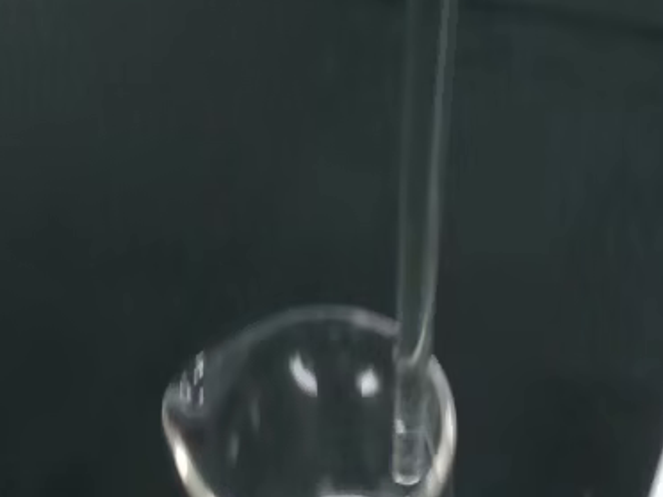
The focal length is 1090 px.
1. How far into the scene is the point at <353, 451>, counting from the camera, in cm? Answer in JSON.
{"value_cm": 31.0}
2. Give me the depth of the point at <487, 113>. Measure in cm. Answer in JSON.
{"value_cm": 46.0}
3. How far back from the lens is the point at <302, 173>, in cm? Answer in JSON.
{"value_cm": 44.8}
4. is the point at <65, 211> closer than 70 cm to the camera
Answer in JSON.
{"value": true}
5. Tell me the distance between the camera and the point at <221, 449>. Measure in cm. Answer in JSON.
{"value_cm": 28.2}
